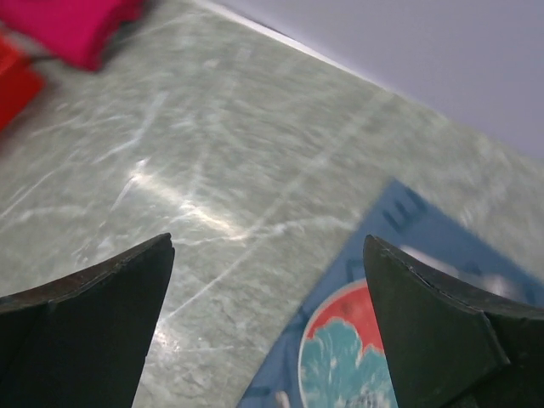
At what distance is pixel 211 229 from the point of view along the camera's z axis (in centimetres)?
47.8

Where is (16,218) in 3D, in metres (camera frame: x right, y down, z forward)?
(-0.393, 0.024, 0.496)

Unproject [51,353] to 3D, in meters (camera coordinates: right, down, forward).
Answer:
(-0.049, 0.033, 0.072)

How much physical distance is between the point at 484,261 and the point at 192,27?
0.58m

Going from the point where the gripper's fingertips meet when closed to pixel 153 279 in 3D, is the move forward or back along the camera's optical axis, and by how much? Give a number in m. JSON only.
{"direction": "back", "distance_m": 0.022}

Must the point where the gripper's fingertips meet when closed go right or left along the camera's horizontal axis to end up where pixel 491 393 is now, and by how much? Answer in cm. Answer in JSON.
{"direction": "right", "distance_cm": 4.6}

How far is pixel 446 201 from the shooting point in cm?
47.3

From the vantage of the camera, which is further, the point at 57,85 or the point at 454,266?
the point at 57,85

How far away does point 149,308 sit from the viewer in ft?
0.41

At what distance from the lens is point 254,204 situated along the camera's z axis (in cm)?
48.4

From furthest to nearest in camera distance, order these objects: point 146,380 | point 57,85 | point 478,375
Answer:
point 57,85 > point 146,380 > point 478,375

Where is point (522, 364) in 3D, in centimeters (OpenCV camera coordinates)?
(4.0, 2.7, 5.4)

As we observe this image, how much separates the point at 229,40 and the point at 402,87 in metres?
0.29

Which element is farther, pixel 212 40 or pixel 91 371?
pixel 212 40

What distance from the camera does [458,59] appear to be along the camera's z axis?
40.7cm

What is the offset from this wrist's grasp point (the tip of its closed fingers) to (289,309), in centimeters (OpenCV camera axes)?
(2.0, 12.6, 29.8)

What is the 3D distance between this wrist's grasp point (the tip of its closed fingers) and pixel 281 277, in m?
0.32

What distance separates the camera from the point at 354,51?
0.50m

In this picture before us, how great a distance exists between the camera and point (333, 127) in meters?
0.51

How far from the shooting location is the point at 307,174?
49.2cm

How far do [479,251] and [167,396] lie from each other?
0.46 metres

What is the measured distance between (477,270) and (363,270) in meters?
0.15

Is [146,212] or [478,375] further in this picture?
[146,212]

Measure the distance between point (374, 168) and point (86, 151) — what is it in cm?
44.2

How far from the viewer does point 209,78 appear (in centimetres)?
53.8

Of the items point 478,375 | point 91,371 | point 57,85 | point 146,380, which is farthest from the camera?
point 57,85

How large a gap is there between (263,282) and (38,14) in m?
0.54
